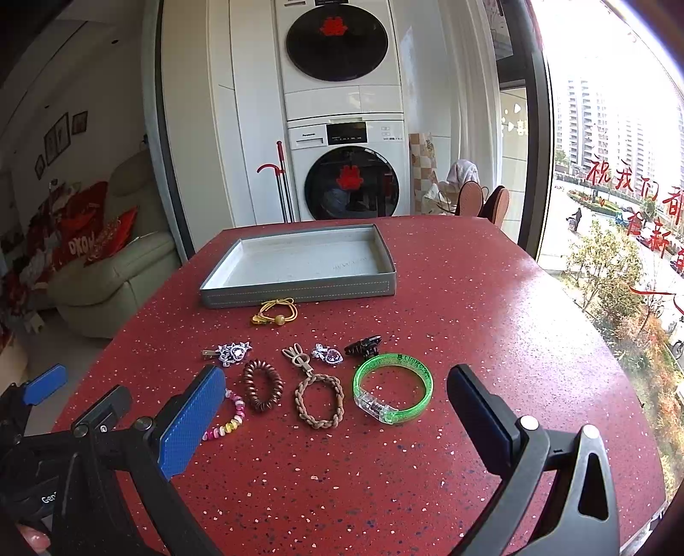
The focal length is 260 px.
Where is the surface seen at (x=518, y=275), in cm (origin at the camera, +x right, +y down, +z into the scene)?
(31.7, -2.8, 37.3)

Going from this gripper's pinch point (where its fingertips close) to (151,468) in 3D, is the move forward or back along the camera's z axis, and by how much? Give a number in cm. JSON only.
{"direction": "back", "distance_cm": 8.4}

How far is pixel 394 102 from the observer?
1032 millimetres

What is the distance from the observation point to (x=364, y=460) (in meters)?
0.178

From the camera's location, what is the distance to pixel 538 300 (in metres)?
0.312

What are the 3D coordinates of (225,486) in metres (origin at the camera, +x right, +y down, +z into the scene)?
(-0.090, 0.159, 0.158)

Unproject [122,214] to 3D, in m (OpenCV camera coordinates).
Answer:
(-1.361, -0.500, 1.218)

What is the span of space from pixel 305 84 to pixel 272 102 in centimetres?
19.5

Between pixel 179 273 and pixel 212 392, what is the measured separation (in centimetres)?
52.5

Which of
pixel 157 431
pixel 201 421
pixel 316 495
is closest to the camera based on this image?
pixel 157 431

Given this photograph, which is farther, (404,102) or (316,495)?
(404,102)

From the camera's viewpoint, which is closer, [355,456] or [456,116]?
[355,456]

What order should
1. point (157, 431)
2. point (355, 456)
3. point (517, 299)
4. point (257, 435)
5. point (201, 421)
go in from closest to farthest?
point (157, 431) < point (201, 421) < point (355, 456) < point (257, 435) < point (517, 299)

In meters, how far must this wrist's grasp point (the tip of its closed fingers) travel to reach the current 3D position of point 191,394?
0.072

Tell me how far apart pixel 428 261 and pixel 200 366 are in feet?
1.290

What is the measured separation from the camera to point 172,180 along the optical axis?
3.296ft

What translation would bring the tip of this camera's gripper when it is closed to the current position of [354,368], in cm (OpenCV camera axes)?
(1.9, 4.2, 13.4)

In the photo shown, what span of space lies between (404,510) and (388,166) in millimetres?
1369

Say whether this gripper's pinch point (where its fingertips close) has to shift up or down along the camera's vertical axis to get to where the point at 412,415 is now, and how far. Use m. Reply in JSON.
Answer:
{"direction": "down", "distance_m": 0.068}

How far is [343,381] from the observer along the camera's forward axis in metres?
0.250

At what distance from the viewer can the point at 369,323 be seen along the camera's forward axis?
323 mm

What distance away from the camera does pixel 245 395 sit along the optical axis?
24.2 centimetres

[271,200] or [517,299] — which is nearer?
[517,299]

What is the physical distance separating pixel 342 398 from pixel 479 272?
31.8 centimetres

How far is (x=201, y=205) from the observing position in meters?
1.078

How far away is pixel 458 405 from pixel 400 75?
4.689ft

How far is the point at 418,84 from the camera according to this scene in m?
1.087
